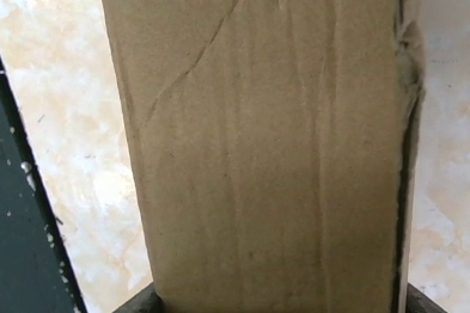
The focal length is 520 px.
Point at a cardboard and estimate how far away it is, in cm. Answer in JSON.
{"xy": [262, 18], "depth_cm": 9.7}
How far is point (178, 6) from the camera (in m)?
0.098
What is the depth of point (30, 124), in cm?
29.2
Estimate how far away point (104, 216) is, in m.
0.315
